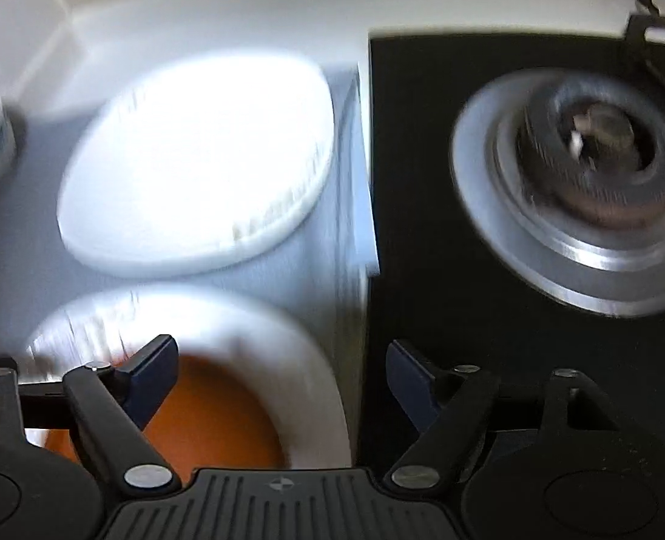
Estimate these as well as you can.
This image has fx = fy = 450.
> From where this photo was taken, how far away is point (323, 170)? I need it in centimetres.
26.0
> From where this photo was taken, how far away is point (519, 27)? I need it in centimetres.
33.5
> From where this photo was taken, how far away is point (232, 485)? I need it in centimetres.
5.7
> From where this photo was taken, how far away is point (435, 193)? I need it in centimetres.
26.1
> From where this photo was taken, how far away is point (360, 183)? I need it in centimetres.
26.7
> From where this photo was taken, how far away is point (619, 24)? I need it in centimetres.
32.5
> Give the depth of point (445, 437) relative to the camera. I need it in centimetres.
7.2
